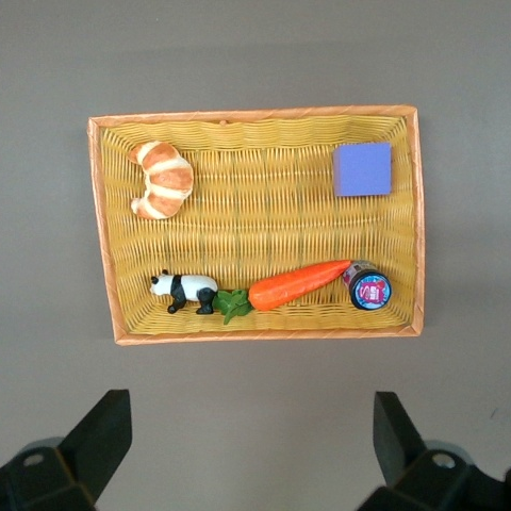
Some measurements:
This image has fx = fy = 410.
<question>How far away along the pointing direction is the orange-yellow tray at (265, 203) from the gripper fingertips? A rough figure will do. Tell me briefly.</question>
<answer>Roughly 41 centimeters.</answer>
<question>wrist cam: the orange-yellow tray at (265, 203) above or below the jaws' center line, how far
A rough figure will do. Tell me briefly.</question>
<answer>10 centimeters up in the wrist view.</answer>
